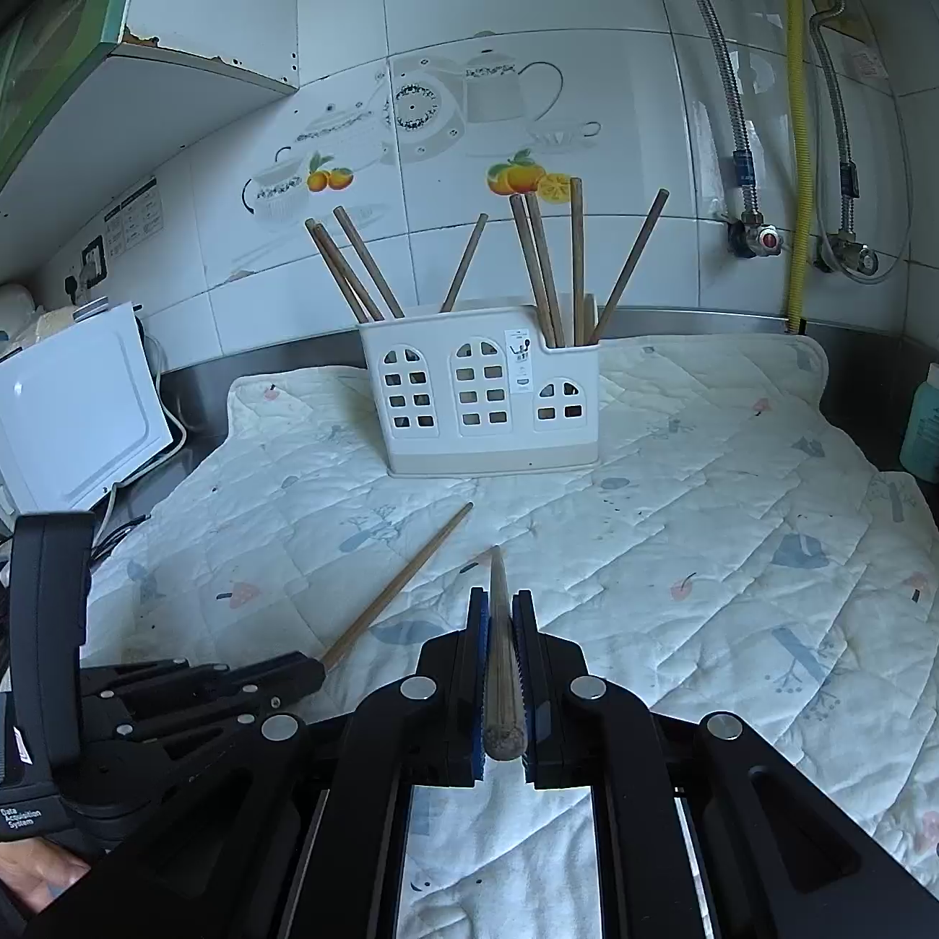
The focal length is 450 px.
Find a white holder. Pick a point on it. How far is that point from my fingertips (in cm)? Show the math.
Where the fingertips would meet: pixel (497, 614), depth: about 12.9 cm
White holder: pixel (473, 396), depth: about 35.2 cm
Ahead = object depth - fingertip depth = 35.2 - 12.9 = 22.3 cm
Right of the fingertips: about -1.8 cm
Down from the fingertips: about -11.3 cm
Distance = sqrt(ahead^2 + right^2 + down^2) = sqrt(22.3^2 + (-1.8)^2 + (-11.3)^2) = 25.1 cm
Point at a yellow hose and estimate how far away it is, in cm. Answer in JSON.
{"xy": [802, 204], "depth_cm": 32.7}
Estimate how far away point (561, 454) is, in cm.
37.7
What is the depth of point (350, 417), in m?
0.534
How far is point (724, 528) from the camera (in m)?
0.286
